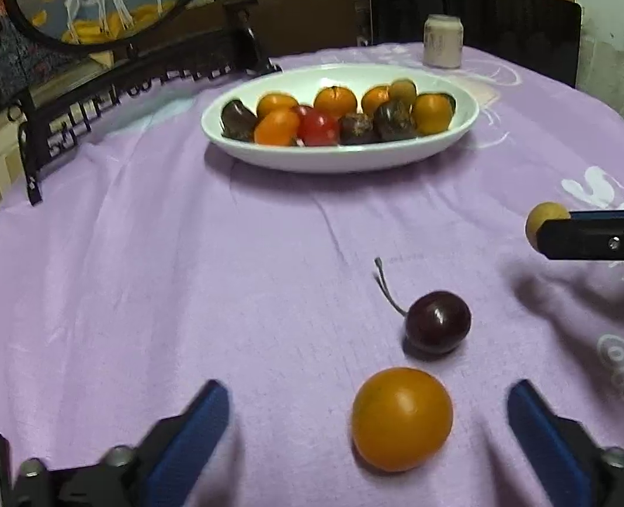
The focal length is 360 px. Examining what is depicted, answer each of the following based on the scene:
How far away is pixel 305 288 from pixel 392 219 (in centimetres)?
7.4

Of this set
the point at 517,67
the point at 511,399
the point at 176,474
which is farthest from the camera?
the point at 517,67

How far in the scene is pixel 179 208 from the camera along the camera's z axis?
0.846 feet

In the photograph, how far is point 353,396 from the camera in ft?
0.45

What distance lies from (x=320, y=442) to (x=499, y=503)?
7.4 centimetres

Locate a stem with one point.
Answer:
(387,294)

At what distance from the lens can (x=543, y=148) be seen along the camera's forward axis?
0.28m

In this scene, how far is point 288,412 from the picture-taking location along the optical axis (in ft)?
0.45

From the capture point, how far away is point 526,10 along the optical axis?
95.0cm

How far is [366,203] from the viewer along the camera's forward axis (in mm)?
234

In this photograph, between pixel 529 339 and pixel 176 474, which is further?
pixel 529 339

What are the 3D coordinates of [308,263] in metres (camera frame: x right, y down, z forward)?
(-0.002, 0.005, 0.200)

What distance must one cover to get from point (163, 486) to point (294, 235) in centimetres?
16.7

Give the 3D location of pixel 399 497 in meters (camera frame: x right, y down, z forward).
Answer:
(0.029, 0.087, 0.104)

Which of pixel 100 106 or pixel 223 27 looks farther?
pixel 223 27

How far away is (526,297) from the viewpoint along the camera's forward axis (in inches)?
6.42

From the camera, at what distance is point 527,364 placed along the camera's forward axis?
0.443ft

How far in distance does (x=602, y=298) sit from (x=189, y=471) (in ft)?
0.70
